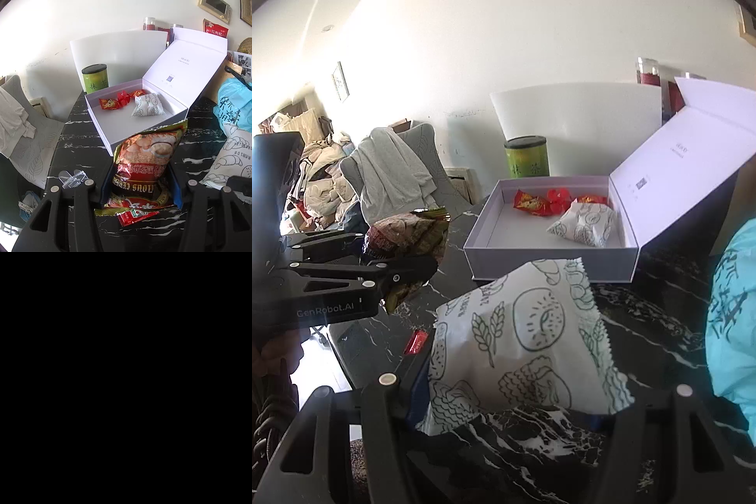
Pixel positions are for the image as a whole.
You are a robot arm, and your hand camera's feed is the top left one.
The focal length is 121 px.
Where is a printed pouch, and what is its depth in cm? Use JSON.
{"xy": [148, 108], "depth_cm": 33.4}
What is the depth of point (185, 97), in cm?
31.1
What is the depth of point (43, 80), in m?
0.559
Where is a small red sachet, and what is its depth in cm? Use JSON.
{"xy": [133, 216], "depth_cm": 16.7}
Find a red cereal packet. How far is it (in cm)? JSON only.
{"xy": [145, 155], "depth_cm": 8.1}
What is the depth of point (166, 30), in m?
0.449
